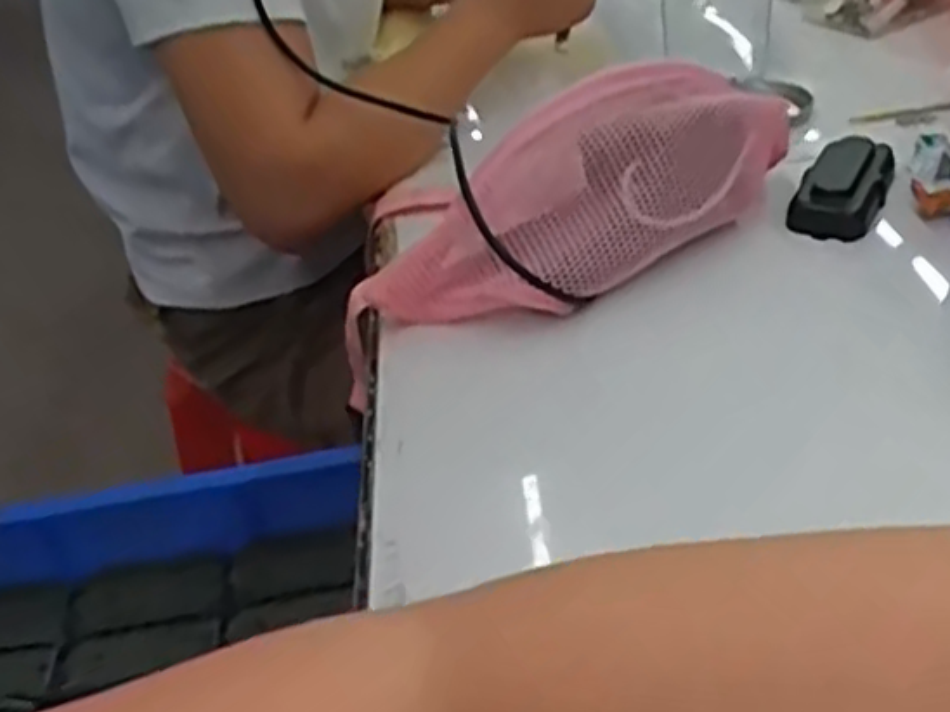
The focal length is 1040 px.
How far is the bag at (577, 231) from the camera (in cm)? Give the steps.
Edges: (346, 350), (783, 102)
True span ≈ 29.4 cm
Span in the image = √((783 − 346)² + (350 − 102)²) = 502 px
Depth = focal length × true span ÷ span in the image = 1040 × 29.4 ÷ 502 = 60.9 cm
